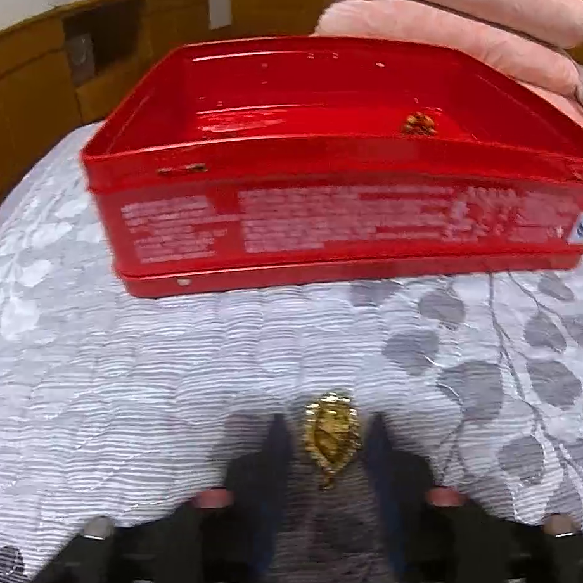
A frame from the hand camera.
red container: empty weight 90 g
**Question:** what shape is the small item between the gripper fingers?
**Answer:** It's roughly a teardrop or leaf shape, with a pointed end toward the camera.

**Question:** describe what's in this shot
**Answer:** A gripper is positioned around a small gold ornament on a grey and white quilted cover with a leaf pattern, with an open red container behind it and folded pink fabric at the back.

**Question:** So how far is the red tin at pixel (347, 223) from the gold pendant at pixel (329, 436)? Reply in plain English.
**Answer:** The gold pendant at pixel (329, 436) lies at a distance from the red tin at pixel (347, 223) of about 8 cm.

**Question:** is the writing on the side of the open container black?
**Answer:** No, the writing on its side is pale, whitish pink.

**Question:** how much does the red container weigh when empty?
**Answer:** The red container weighs 90 g empty.

